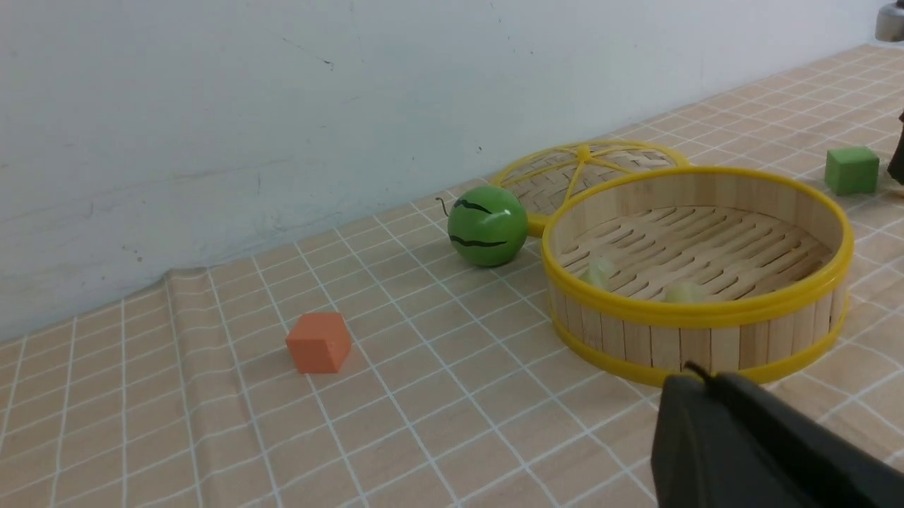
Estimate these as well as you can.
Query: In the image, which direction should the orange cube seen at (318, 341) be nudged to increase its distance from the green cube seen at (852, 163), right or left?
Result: Left.
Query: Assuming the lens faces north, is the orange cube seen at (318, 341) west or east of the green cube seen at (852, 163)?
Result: West.
